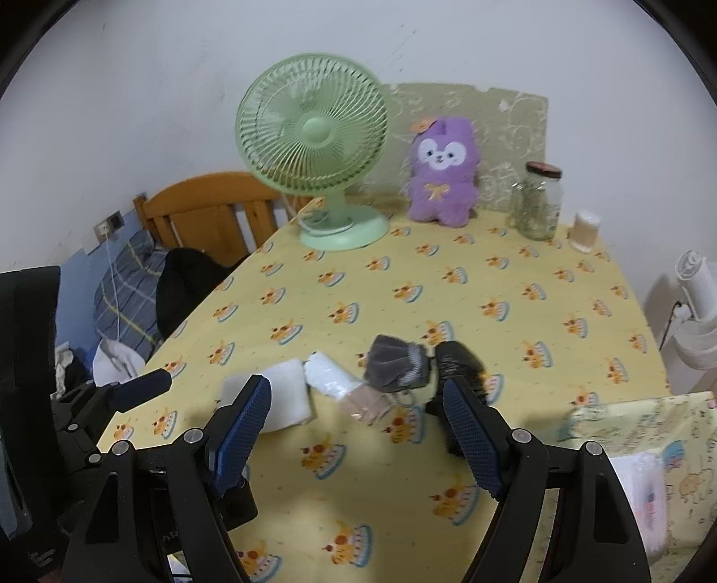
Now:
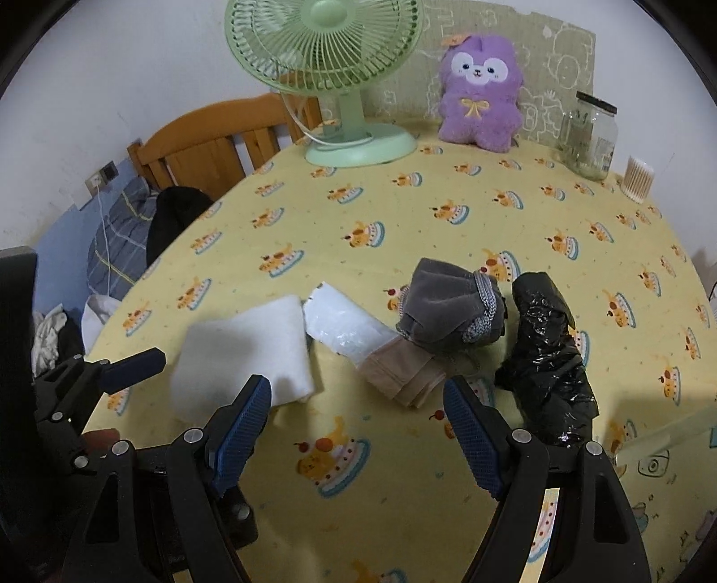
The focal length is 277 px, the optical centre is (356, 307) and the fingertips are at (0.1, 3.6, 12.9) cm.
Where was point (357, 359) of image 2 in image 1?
[338, 398]
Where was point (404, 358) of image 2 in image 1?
[366, 396]
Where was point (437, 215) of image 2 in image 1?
[397, 295]
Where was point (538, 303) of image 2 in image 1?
[448, 361]
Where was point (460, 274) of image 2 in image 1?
[399, 345]
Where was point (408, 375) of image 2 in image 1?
[368, 406]
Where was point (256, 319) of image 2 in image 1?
[273, 373]
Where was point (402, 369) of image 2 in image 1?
[365, 403]
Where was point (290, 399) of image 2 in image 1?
[295, 421]
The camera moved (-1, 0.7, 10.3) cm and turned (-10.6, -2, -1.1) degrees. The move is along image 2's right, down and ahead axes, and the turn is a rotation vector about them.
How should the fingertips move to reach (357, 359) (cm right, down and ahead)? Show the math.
Same point in image 1: (338, 398)
Lens distortion: too large to triangulate
Estimated depth ≈ 14.8 cm
Right of the camera = (x - centre x) · depth / focal length = (357 - 356) · 14.8 / 277 = 0.1 cm
Down from the camera = (y - centre y) · depth / focal length = (359 - 307) · 14.8 / 277 = 2.8 cm
From the fingertips = (right, down, depth) - fingertips = (0.1, 2.8, 14.8) - (0.1, 3.6, 12.9) = (0.0, -0.8, 1.9) cm
Would closing now pinch that exact spot? no
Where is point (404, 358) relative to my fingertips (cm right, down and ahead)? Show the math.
Same point in image 1: (366, 396)
Lens distortion: too large to triangulate
Estimated depth ≈ 14.2 cm
Right of the camera = (x - centre x) · depth / focal length = (404 - 356) · 14.2 / 277 = 2.5 cm
Down from the camera = (y - centre y) · depth / focal length = (358 - 307) · 14.2 / 277 = 2.6 cm
From the fingertips = (right, down, depth) - fingertips = (2.5, 2.6, 14.2) - (0.1, 3.6, 12.9) = (2.4, -1.0, 1.3) cm
Would closing now pinch that exact spot? maybe
